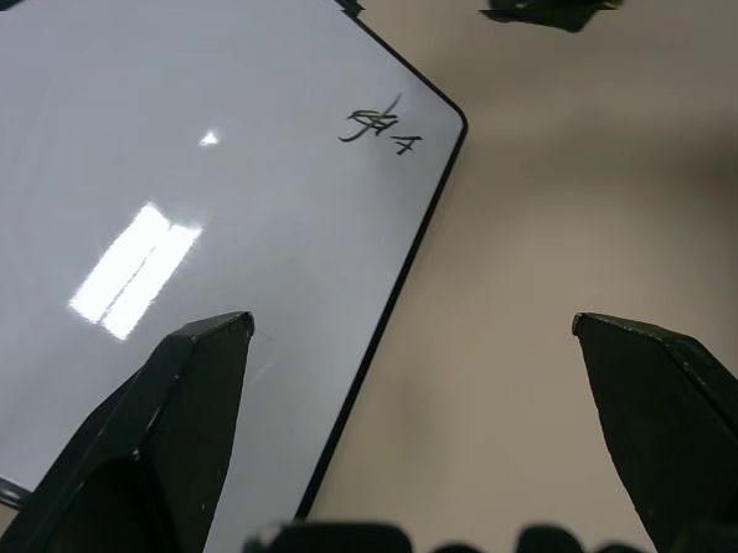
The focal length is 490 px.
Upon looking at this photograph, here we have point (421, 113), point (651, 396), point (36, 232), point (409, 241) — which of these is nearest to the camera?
point (651, 396)

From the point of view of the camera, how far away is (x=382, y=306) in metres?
0.246

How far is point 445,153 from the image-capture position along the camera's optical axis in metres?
0.319

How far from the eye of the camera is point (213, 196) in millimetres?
223

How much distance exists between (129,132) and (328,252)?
4.02 inches

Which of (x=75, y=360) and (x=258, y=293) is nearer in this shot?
(x=75, y=360)

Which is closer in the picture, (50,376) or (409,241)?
(50,376)

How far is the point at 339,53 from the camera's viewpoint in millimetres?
304

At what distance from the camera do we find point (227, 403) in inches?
3.44

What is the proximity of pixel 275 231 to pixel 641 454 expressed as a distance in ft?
0.607

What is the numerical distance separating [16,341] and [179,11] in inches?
7.21

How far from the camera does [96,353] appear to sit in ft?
0.574

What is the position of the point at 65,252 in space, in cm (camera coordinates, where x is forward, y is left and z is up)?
(18.3, 11.3, 0.9)

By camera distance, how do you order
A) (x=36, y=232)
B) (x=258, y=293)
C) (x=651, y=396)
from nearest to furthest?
(x=651, y=396) < (x=36, y=232) < (x=258, y=293)

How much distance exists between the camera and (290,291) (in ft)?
0.734

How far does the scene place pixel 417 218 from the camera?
0.925 feet

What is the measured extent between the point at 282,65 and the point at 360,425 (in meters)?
0.199

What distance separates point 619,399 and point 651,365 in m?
0.013

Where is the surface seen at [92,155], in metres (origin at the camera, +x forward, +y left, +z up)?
(0.202, 0.113, 0.050)

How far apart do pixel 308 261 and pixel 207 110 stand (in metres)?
0.088

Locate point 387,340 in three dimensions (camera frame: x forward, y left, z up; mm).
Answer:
(243, -9, -32)

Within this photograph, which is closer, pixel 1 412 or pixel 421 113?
pixel 1 412

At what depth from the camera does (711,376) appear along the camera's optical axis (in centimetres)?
6.8
